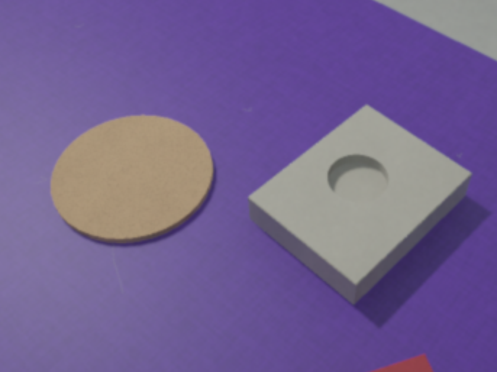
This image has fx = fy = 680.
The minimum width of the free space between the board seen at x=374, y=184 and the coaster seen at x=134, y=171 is 0.028 meters.
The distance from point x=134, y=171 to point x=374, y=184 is 0.132 meters.
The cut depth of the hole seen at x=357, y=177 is 0.007 meters.
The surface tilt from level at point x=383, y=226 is 0°.
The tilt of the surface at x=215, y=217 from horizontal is 0°.
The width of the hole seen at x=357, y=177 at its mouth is 0.032 meters.
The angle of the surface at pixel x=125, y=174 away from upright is 90°.
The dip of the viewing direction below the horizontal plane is 52°.
